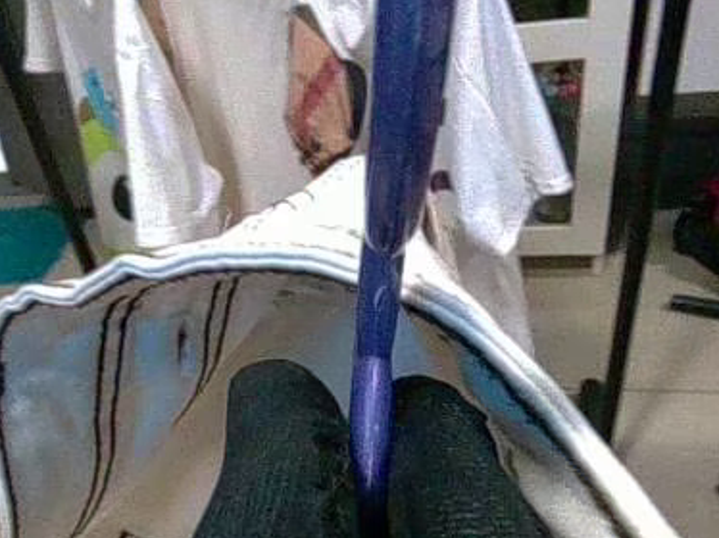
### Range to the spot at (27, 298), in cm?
Maybe 11.6 cm.

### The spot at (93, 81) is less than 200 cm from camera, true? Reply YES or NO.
YES

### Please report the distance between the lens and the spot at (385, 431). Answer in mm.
Roughly 79 mm from the viewpoint.

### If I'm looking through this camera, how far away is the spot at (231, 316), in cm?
12.6 cm from the camera.

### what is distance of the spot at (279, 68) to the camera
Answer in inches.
Somewhere near 27.4 in.

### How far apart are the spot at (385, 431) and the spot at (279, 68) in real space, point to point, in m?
I'd say 0.652 m.

